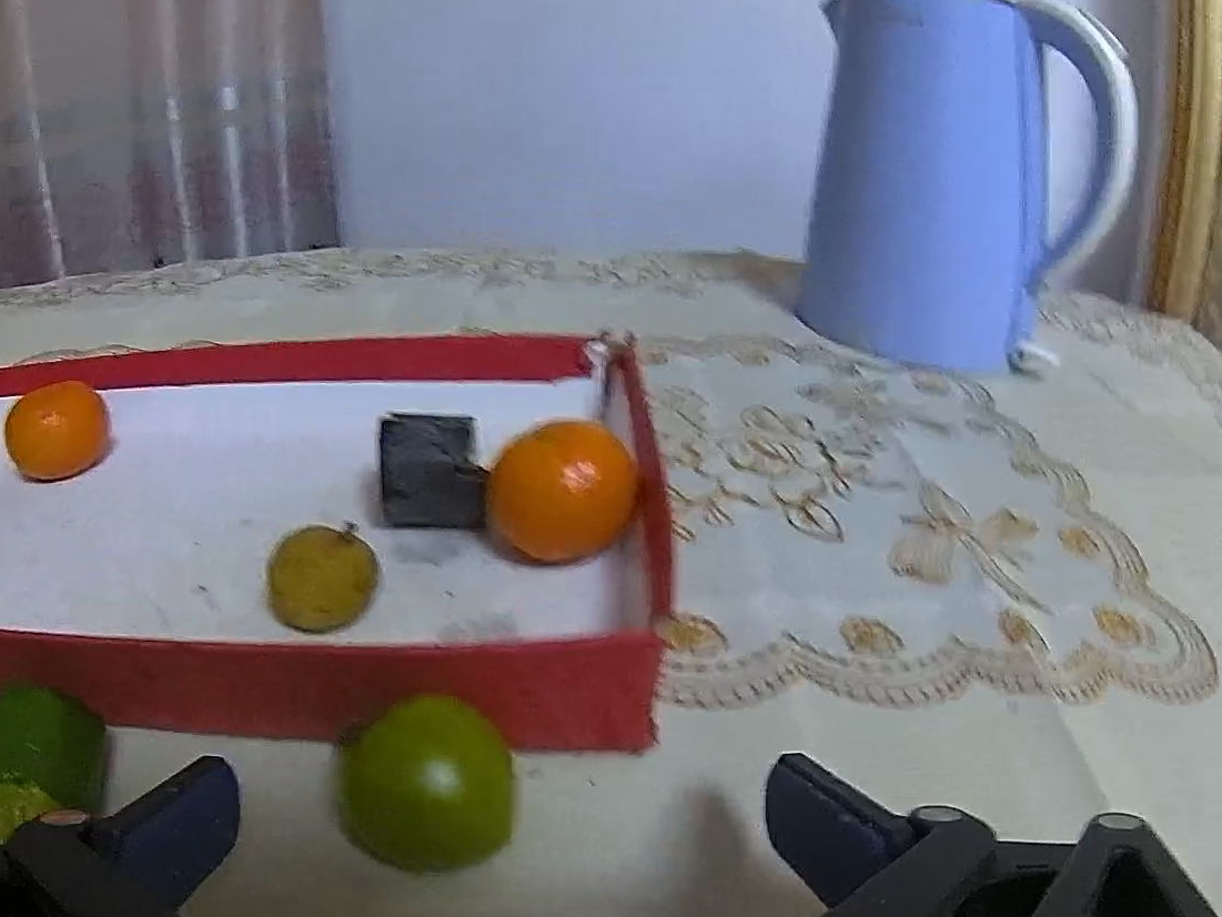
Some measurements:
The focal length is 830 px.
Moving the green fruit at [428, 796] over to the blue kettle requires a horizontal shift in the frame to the right.
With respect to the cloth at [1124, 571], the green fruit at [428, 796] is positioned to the left in the frame.
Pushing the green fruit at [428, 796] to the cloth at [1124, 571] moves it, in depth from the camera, farther
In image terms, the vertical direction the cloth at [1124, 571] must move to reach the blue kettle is up.
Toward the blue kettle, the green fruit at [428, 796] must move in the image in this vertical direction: up.
